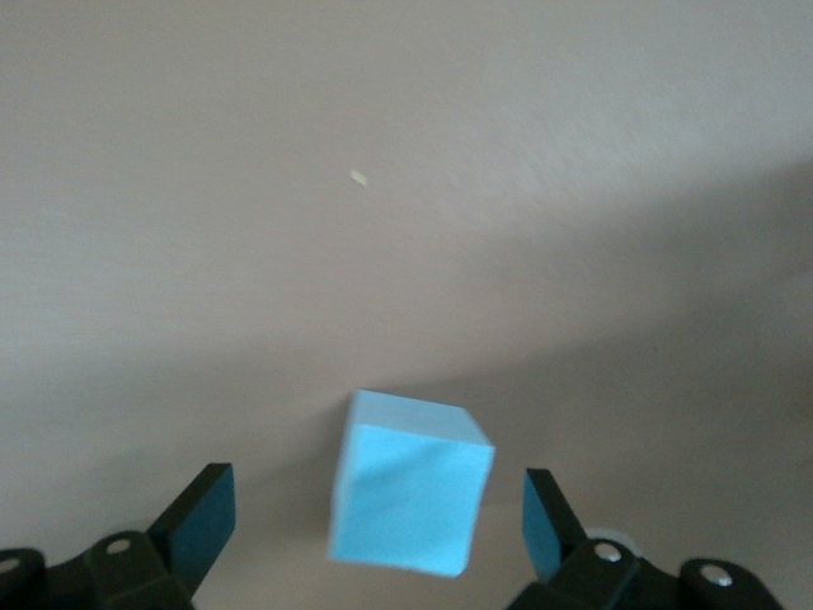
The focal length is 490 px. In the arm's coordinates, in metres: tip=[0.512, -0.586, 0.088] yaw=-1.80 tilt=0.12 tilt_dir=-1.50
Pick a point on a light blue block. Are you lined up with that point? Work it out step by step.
Light blue block: at (416, 458)
Where the gripper would land: (375, 463)
Error right in the picture ≈ 0.016 m
Error up in the picture ≈ 0.002 m
Picture right, in the arm's axes = (cos(yaw), sin(yaw)) = (cos(-1.80), sin(-1.80)) = (-0.227, -0.974)
Picture up, in the arm's axes = (-sin(yaw), cos(yaw)) = (0.974, -0.227)
Move = error right × picture right + error up × picture up = 0.016 × (-0.227, -0.974) + 0.002 × (0.974, -0.227) = (-0.002, -0.016) m
New position = tip + move = (0.512, -0.586) + (-0.002, -0.016) = (0.510, -0.602) m
Length of the move = √((-0.002)² + (-0.016)²) = 0.016 m
Lined up (within 0.02 m)? 0.016 < 0.02, so yes
